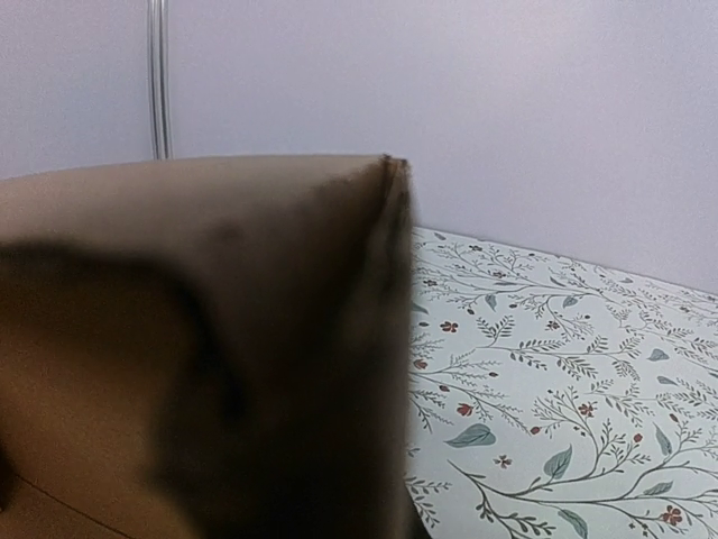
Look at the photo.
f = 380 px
Relative to the camera, the spot at 201,113 sits at a depth of 65.5 cm.
The camera sees the spot at 516,164 at a depth of 47.1 cm.
Given the spot at 657,244 and the spot at 167,96, the farther one from the lens is the spot at 167,96.
The 3D distance between the spot at 657,244 and the spot at 167,96 comes to 90.6 cm.
From the camera's viewpoint, the farther of the spot at 357,45 and the spot at 635,521 is the spot at 357,45.
Looking through the camera, the spot at 523,490 is about 18.6 cm away.
